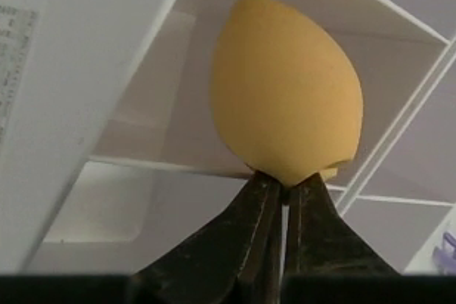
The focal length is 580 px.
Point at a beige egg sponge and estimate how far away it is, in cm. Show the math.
Location: (285, 93)
Opposite edges: (214, 59), (359, 132)
Size in the image = sqrt((359 - 214)**2 + (132 - 59)**2) = 162 px
True size ~ 3.8 cm
Distance from the camera = focal length * true size / size in the image = 580 * 3.8 / 162 = 13.6 cm
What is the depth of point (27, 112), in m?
0.122
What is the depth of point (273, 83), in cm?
12.9
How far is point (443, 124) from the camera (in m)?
0.264
